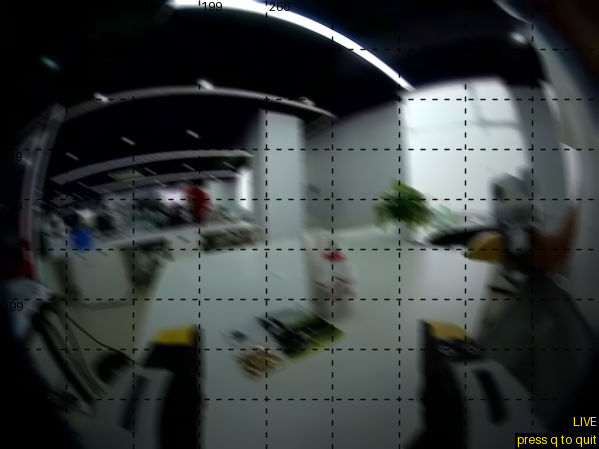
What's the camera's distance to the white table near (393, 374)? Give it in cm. 22.1 centimetres
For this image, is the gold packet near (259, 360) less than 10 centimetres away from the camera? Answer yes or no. no
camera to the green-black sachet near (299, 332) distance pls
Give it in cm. 34.7 centimetres
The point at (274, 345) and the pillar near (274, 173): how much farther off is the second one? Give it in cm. 253.0 centimetres
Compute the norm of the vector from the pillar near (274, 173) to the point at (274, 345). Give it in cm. 281.6 centimetres
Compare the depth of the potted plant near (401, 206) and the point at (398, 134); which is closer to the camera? the potted plant near (401, 206)
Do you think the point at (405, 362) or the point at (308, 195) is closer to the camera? the point at (405, 362)
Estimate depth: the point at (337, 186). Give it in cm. 339.9 centimetres
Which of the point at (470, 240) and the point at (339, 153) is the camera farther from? the point at (339, 153)
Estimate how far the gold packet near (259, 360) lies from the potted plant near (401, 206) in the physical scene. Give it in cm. 112.1 centimetres
